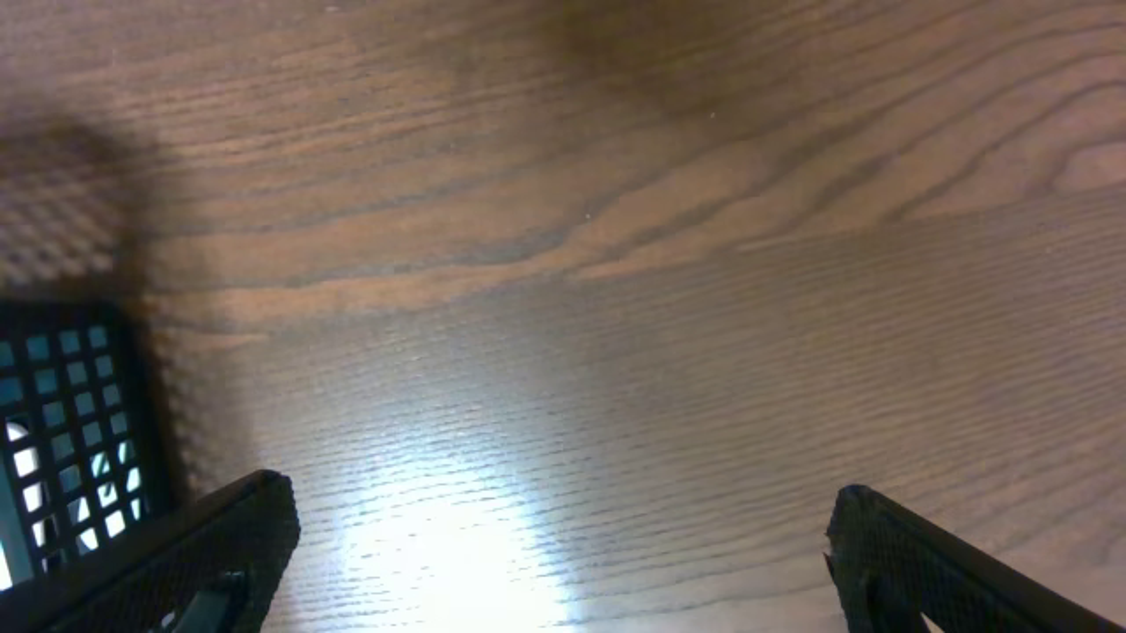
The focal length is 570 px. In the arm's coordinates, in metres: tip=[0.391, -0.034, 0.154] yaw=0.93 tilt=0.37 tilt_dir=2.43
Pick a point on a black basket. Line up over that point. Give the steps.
Black basket: at (83, 473)
Spot straight below the gripper: (549, 371)
Gap right in the picture ≈ -0.178 m
Gap up in the picture ≈ -0.034 m
Picture right, in the arm's axes = (cos(yaw), sin(yaw)) = (cos(0.93), sin(0.93)) = (0.598, 0.802)
Picture up, in the arm's axes = (-sin(yaw), cos(yaw)) = (-0.802, 0.598)
Move = gap right * picture right + gap up * picture up = -0.178 * (0.598, 0.802) + (-0.034) * (-0.802, 0.598) = (-0.079, -0.163) m
Target = tip + move = (0.391, -0.034) + (-0.079, -0.163) = (0.312, -0.197) m
Distance to move = sqrt((-0.079)^2 + (-0.163)^2) = 0.181 m
Lined up already (within 0.02 m)? 0.181 >= 0.02, so no
